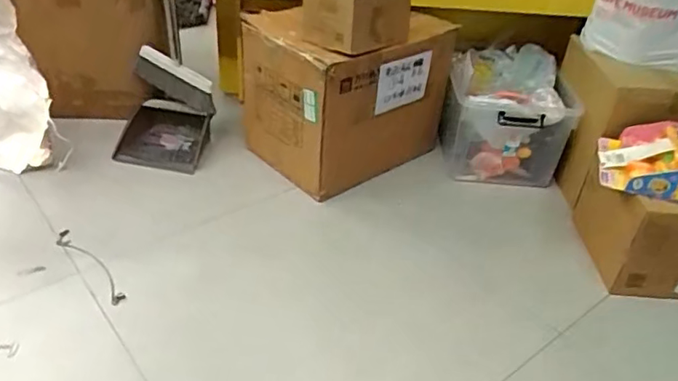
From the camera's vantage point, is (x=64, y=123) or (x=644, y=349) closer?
(x=644, y=349)

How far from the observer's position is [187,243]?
139.1cm

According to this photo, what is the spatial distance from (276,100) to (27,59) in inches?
26.67

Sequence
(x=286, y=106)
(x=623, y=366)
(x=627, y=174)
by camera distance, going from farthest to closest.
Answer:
(x=286, y=106) → (x=627, y=174) → (x=623, y=366)

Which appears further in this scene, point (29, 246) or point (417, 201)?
point (417, 201)

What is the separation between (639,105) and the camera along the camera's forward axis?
1490 mm

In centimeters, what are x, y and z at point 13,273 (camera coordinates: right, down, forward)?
(-74.2, 18.8, 129.1)

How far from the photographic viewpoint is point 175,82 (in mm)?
1673

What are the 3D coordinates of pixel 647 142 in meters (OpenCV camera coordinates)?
(0.755, -0.118, 1.385)

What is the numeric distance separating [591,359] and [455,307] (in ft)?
0.961

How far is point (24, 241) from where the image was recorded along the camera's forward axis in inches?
53.53

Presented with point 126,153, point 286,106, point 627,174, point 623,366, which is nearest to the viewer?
point 623,366

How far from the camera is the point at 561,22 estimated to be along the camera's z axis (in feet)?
6.330

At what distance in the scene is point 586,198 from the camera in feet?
4.604

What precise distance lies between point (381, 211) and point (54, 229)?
2.732 feet

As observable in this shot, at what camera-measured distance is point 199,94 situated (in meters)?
1.662

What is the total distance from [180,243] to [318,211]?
361mm

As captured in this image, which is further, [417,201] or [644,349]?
[417,201]

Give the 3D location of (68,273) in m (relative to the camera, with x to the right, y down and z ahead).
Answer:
(-0.618, 0.190, 1.291)

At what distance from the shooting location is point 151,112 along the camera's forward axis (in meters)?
1.734

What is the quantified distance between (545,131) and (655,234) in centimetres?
44.5

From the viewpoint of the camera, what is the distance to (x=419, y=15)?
1.736 metres

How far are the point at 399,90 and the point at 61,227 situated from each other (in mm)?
938
